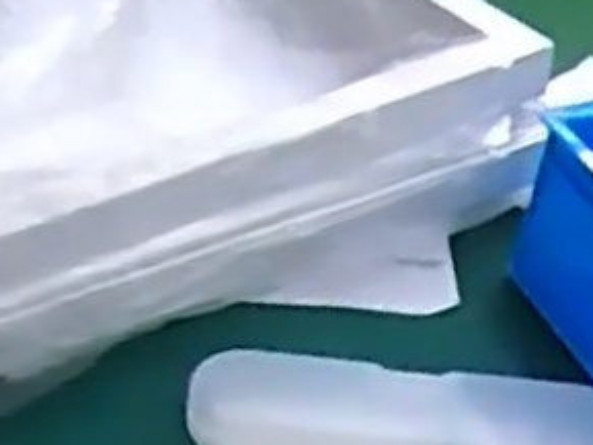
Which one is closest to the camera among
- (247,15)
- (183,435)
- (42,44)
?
(183,435)

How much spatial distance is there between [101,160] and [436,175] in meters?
0.15

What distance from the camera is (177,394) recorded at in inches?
20.90

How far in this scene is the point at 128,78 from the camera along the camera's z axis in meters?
0.65

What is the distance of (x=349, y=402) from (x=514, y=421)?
6.4cm

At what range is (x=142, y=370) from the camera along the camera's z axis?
53.2cm

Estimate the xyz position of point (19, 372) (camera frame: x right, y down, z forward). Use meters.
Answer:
(-0.108, 0.058, 0.523)

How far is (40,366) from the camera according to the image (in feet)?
1.72

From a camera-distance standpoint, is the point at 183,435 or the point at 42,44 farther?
the point at 42,44

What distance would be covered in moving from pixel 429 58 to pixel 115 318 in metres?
0.18

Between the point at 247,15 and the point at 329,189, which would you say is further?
the point at 247,15

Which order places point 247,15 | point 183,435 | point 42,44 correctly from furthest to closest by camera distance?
point 247,15, point 42,44, point 183,435

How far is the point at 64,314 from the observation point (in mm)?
521

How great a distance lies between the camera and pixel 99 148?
0.56 meters

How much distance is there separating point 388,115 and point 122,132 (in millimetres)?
112

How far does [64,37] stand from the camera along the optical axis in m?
0.65

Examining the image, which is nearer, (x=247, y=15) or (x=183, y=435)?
(x=183, y=435)

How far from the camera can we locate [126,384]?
53.2 cm

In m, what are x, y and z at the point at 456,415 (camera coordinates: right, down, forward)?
(0.062, 0.075, 0.533)

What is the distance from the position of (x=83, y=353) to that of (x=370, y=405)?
0.12 meters

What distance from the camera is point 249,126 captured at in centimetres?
55.6

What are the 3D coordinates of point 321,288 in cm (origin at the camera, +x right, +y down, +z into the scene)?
(1.1, 2.9, 59.6)

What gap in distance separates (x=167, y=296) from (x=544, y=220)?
0.18 m
